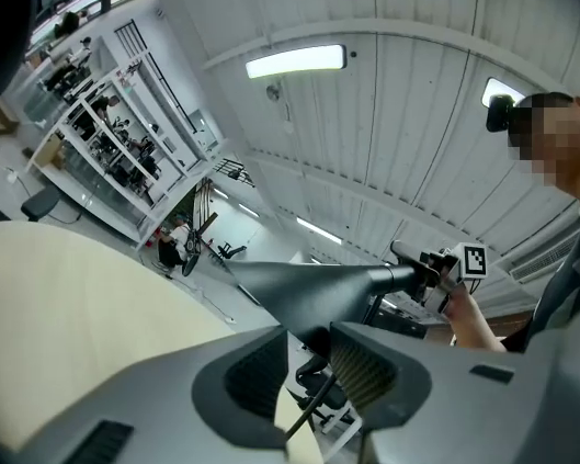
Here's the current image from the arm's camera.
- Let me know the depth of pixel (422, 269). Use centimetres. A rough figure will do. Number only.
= 23
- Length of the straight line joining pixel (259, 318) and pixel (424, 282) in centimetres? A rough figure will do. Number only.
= 441
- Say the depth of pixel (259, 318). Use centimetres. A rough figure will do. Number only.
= 395
